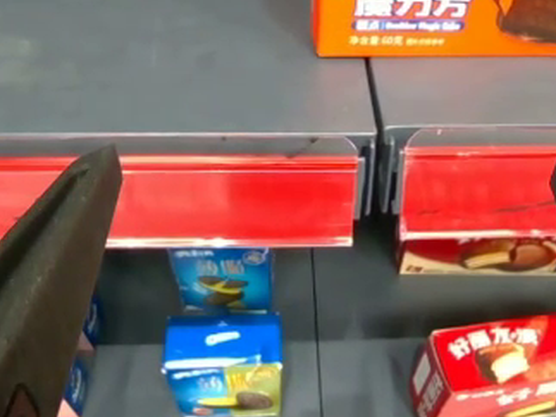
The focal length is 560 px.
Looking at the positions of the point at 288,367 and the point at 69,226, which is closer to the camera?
the point at 69,226

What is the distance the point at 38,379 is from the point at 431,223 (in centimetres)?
18.0

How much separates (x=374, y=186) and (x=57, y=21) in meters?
0.171

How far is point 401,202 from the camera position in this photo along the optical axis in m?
0.231

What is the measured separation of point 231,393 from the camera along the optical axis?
0.512 meters

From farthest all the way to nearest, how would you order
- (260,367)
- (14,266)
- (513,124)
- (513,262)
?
(513,262) → (260,367) → (513,124) → (14,266)

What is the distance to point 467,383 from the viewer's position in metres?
0.470

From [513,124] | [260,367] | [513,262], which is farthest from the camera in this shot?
[513,262]

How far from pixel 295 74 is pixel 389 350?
16.59 inches

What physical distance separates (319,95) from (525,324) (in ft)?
1.175

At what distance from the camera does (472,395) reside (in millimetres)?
471

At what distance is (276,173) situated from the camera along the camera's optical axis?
0.224 m

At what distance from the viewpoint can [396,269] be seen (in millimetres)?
645

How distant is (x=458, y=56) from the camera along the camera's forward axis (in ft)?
0.824

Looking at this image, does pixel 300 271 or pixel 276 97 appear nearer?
pixel 276 97

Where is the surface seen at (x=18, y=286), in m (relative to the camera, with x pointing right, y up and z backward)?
(-0.039, -0.012, -0.085)

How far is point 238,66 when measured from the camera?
250 mm

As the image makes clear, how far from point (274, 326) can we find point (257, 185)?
0.910 ft

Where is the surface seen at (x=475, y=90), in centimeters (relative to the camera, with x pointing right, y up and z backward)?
(8.6, 5.2, -23.7)

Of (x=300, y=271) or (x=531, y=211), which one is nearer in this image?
(x=531, y=211)

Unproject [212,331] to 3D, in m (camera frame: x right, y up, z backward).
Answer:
(-0.055, -0.104, -0.480)

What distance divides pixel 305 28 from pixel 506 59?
3.76 inches

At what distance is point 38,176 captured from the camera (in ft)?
0.728
